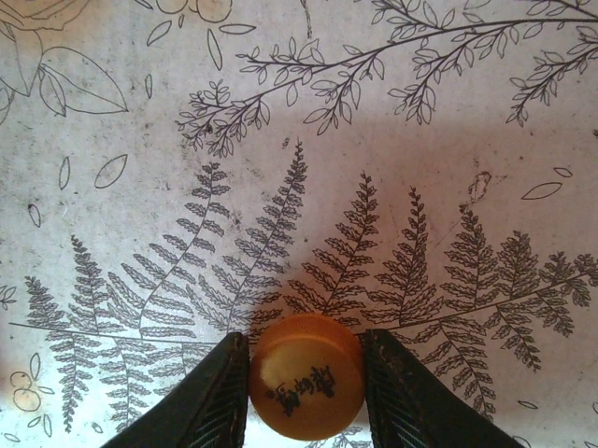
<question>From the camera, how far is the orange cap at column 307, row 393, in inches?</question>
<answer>~3.4 in.</answer>
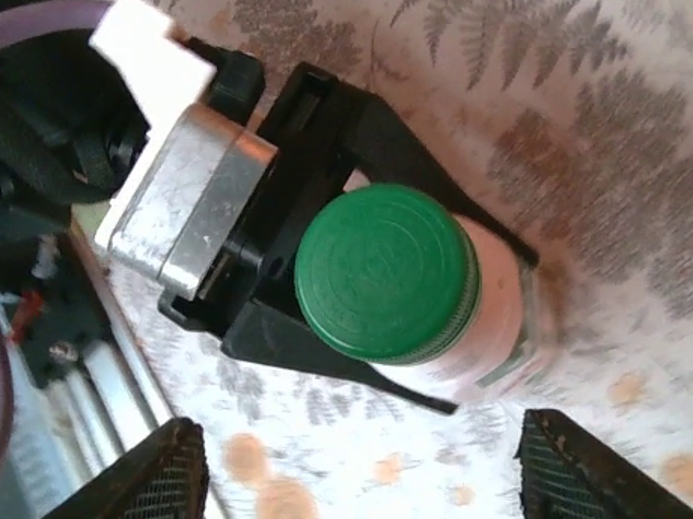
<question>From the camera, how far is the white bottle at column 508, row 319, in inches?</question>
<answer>~6.4 in.</answer>
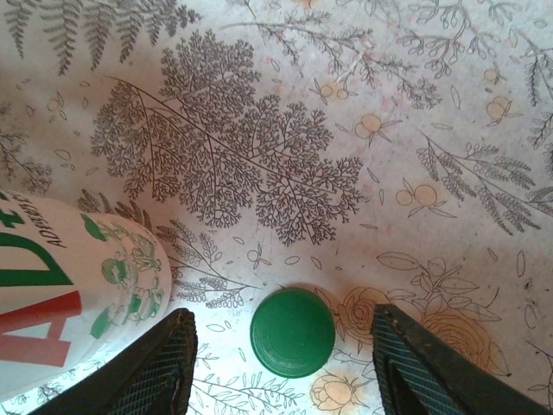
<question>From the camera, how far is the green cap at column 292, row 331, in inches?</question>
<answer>~6.2 in.</answer>
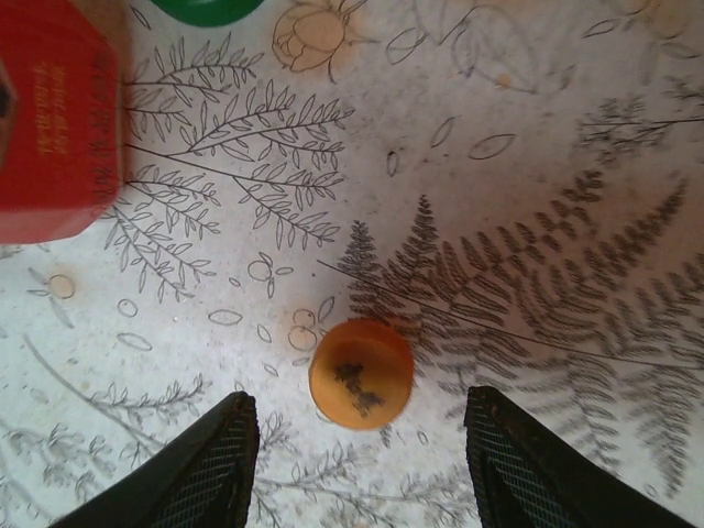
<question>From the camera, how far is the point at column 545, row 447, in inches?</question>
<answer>~2.5 in.</answer>
